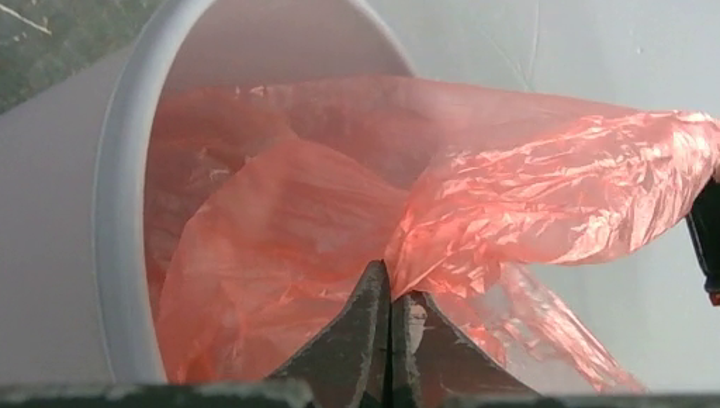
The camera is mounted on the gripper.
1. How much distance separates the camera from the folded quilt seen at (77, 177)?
I don't see the folded quilt anywhere in the frame.
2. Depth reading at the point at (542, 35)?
67 cm from the camera.
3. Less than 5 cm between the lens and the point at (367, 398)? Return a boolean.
False
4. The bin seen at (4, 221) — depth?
About 20 cm.
